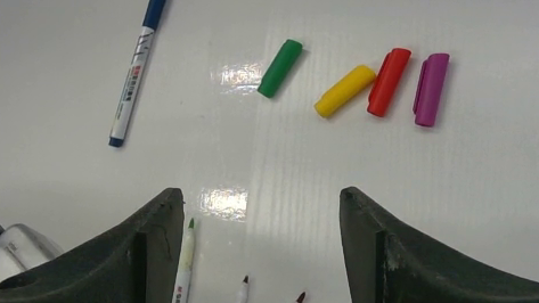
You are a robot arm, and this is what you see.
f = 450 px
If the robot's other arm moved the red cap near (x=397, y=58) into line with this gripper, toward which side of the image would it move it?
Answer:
Left
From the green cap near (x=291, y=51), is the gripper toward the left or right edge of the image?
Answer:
Left
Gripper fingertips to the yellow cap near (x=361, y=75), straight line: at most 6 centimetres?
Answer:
Nope
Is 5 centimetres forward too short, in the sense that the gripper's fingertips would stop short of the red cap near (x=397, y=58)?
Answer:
Yep
